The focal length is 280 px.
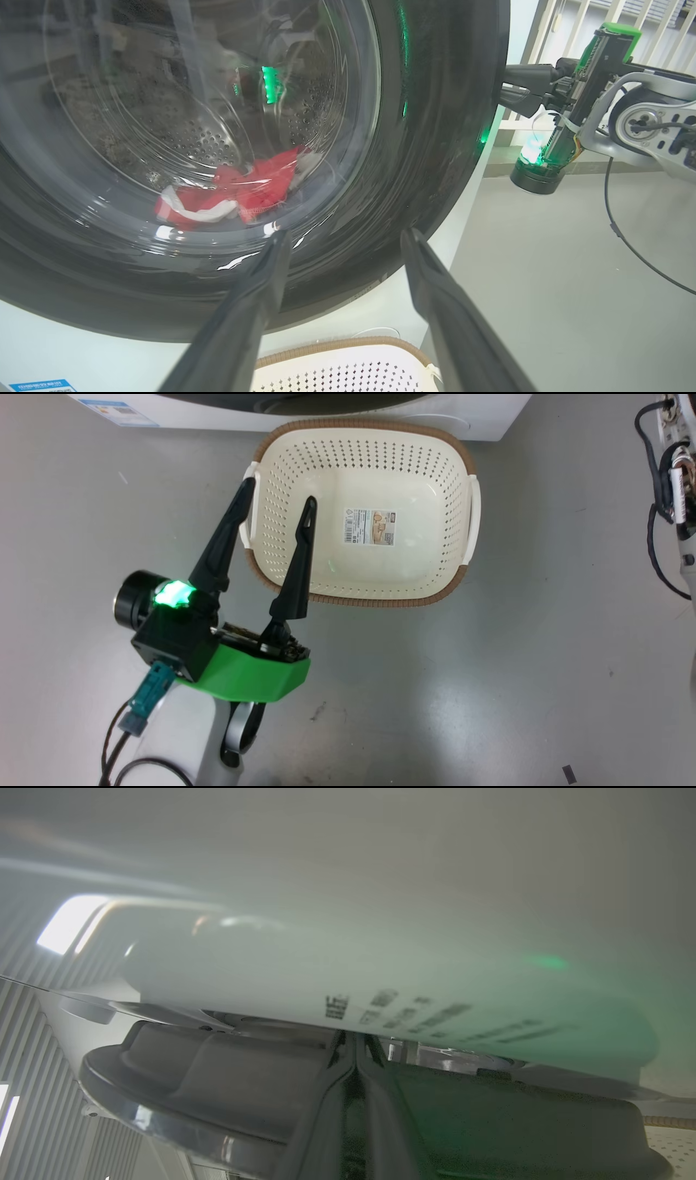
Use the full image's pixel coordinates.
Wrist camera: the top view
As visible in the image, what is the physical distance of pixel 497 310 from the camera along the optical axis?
2.178 ft

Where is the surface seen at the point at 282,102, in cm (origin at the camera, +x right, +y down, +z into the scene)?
(-7.4, -10.7, 32.1)

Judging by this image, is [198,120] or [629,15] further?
[629,15]

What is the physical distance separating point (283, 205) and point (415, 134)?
0.179 m

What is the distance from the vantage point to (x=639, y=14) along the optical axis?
4.372 feet

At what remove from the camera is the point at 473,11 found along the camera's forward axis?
205 millimetres

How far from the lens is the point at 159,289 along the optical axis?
27.6cm

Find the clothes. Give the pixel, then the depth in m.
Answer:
[237,190], 0.348 m

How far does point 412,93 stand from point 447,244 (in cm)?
22.4

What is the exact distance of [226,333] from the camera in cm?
6.4

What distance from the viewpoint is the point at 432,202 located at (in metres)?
0.281

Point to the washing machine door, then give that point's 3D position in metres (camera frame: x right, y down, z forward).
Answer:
[435,135], at (0.081, -0.054, 0.254)

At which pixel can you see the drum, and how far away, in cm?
[208,145], 33.3 cm

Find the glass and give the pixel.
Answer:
(181, 106)

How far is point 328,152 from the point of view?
1.069ft

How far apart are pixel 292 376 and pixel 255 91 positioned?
39.5cm

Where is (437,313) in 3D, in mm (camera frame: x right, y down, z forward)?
(23, 31, 69)

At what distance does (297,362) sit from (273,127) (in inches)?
12.95

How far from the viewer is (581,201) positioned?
4.154ft

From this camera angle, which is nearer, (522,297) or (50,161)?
(50,161)

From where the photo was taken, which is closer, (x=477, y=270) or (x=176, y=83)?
(x=176, y=83)
